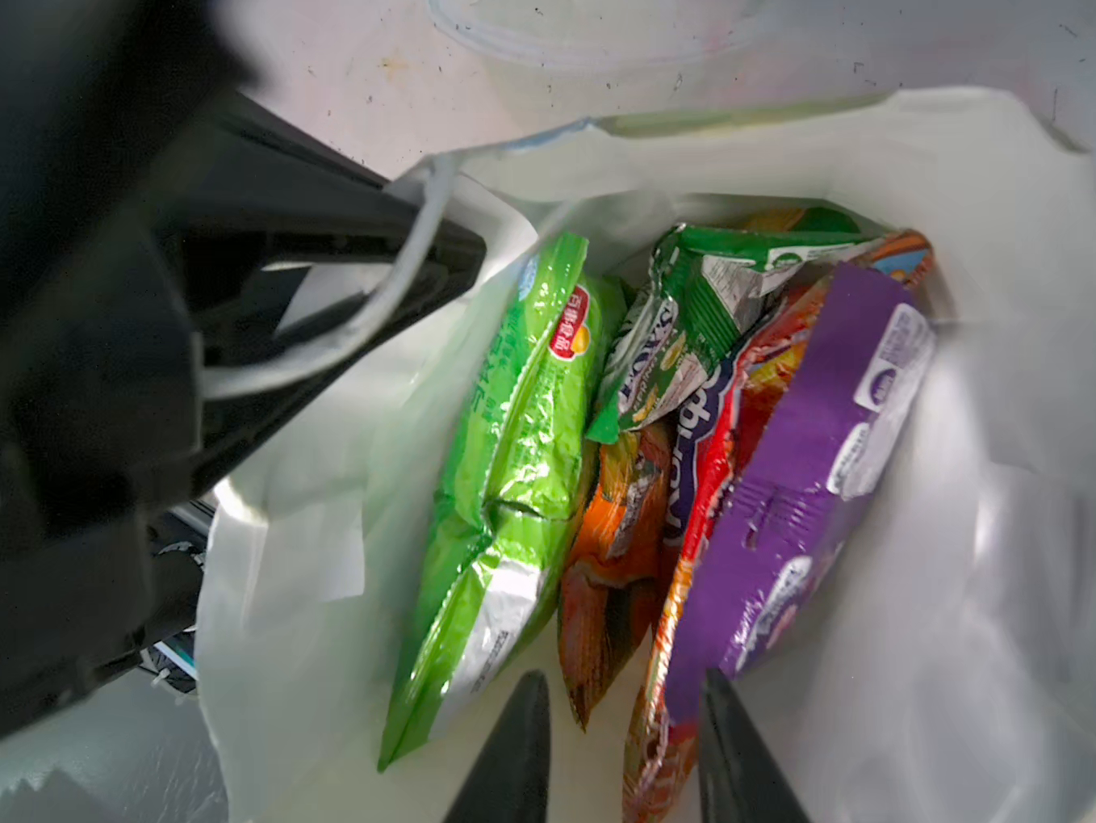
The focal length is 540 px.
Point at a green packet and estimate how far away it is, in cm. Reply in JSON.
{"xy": [518, 470], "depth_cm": 17.9}
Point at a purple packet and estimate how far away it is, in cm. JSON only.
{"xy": [804, 490], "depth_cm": 15.4}
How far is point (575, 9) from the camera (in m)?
0.379
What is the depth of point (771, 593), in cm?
16.0
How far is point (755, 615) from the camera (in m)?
0.161
